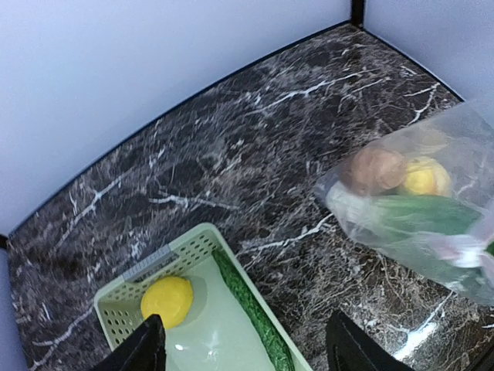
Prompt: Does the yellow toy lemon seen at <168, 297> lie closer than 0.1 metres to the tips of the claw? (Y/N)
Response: N

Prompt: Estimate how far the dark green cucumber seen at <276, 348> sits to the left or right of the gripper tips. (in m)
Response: Approximately 0.042 metres to the right.

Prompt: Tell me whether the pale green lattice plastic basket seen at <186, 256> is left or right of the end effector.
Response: left

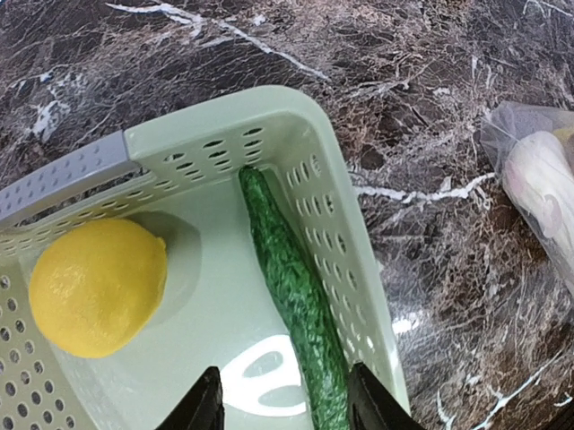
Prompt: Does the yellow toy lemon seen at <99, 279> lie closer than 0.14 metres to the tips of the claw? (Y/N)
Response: Y

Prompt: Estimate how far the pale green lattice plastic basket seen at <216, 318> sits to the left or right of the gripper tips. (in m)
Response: Approximately 0.040 metres to the left.

